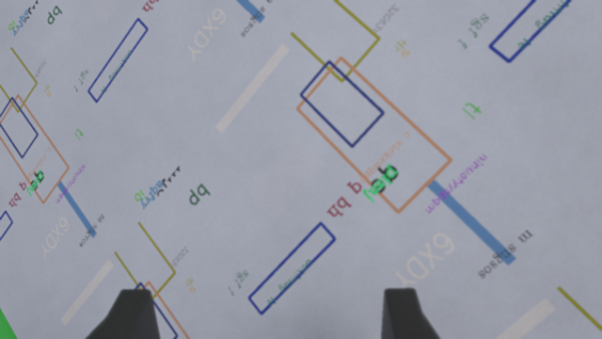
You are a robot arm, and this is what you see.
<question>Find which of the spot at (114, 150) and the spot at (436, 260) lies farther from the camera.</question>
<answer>Of the spot at (114, 150) and the spot at (436, 260), the more remote from the camera is the spot at (114, 150).</answer>
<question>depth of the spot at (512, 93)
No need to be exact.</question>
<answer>The spot at (512, 93) sits 4 inches from the camera.</answer>
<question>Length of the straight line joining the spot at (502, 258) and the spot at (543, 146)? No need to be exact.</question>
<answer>The vector from the spot at (502, 258) to the spot at (543, 146) has a length of 1 inch.</answer>
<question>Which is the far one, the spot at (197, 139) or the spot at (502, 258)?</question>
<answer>Of the spot at (197, 139) and the spot at (502, 258), the more distant from the viewpoint is the spot at (197, 139).</answer>
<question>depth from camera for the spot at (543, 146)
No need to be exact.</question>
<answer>The estimated depth of the spot at (543, 146) from the camera is 4 inches.</answer>
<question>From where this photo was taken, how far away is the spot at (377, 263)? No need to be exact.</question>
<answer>The range from the camera to the spot at (377, 263) is 5 inches.</answer>
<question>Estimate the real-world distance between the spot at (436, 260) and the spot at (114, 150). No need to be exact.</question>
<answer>The straight-line distance between the spot at (436, 260) and the spot at (114, 150) is 4 inches.</answer>
